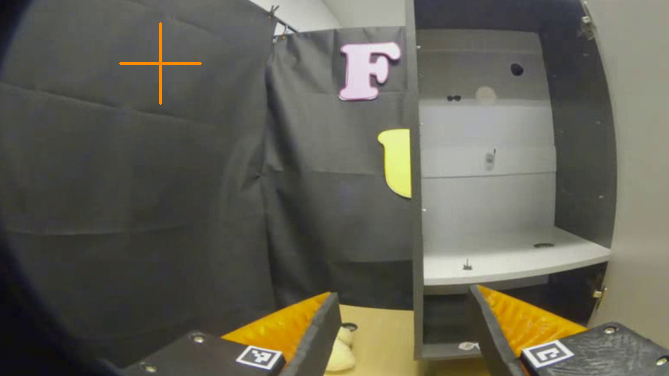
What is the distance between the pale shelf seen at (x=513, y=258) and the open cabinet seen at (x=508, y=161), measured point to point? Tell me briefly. About 29.5 cm.
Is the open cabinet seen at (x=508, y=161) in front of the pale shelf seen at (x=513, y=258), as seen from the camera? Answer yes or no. no
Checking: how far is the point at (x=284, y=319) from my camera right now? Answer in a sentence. It's roughly 13.1 cm from the lens.
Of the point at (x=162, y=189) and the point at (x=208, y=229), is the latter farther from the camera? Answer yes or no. yes
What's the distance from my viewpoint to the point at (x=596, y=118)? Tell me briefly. Looks like 33.2 cm.
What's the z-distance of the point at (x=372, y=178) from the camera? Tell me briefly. Around 105.4 cm.
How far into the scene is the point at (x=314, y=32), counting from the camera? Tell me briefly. Roughly 116.4 cm from the viewpoint.
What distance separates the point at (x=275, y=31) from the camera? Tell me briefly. Maybe 122.9 cm.
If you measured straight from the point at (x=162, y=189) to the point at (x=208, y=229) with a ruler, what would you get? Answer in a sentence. They're about 23.7 cm apart.
